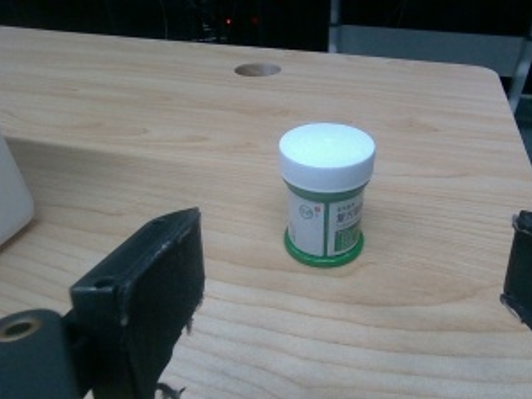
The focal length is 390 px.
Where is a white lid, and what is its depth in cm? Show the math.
Pixel: (326, 148)
Opposite edges: (280, 157), (372, 157)
Size in pixels = 372 - 280 = 92 px
Real size ~ 3.7 cm
Distance = focal length * real size / size in pixels = 390 * 3.7 / 92 = 15.7 cm
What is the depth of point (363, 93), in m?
0.36
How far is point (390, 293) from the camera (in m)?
0.17
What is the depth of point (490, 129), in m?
0.30
